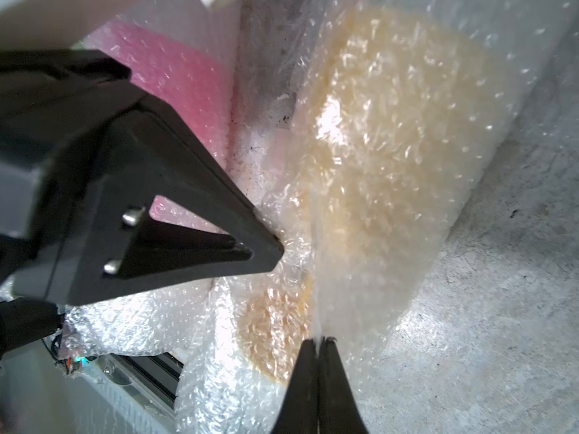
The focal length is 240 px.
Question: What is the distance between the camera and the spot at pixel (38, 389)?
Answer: 46.1 centimetres

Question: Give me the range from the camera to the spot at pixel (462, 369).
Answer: 15.5 centimetres

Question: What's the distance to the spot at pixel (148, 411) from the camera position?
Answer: 31.8 centimetres

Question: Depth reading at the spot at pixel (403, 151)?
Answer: 9.2 centimetres

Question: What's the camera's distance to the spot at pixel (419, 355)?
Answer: 16.8 centimetres

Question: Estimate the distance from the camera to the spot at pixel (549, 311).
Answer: 13.1 centimetres

